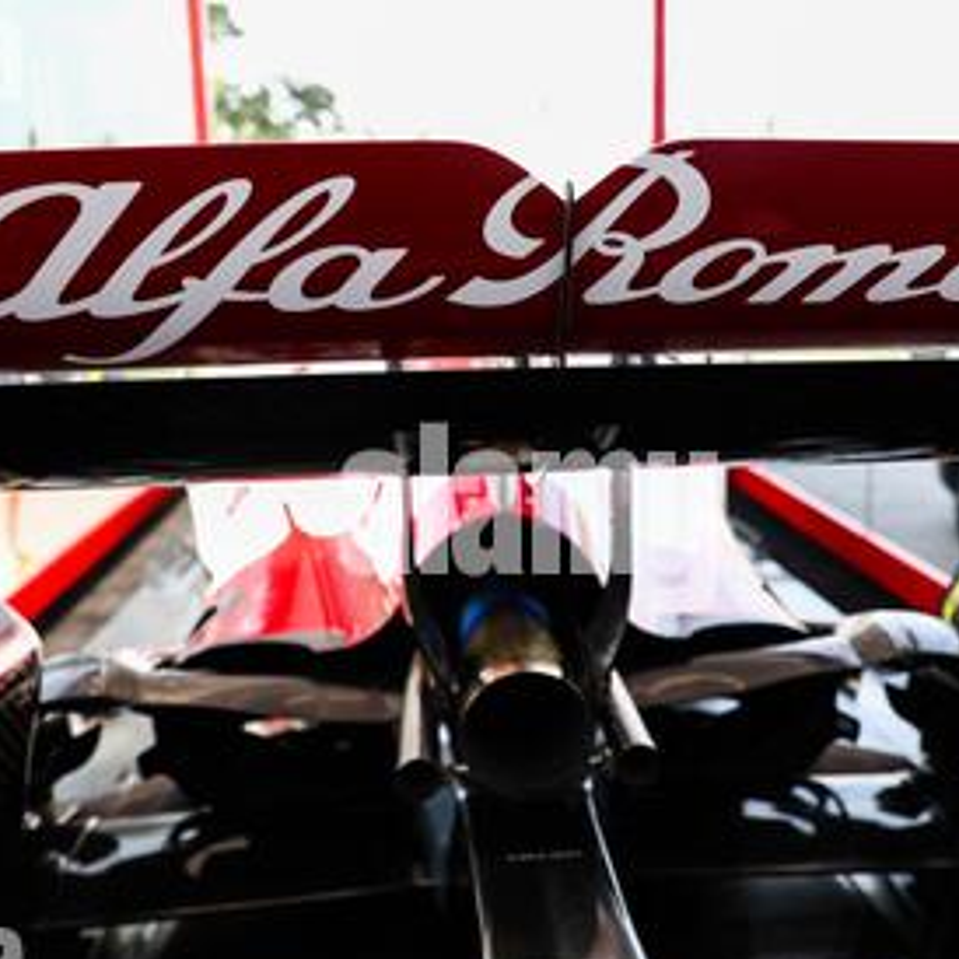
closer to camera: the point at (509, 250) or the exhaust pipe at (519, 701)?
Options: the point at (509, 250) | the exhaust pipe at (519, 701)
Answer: the point at (509, 250)
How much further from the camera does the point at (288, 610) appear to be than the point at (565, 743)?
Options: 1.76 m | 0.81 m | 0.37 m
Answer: 0.37 m
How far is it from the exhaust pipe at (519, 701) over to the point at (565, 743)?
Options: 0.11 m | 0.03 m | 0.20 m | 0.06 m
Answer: 0.06 m
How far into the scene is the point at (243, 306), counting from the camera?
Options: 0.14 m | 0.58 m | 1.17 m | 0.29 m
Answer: 1.17 m
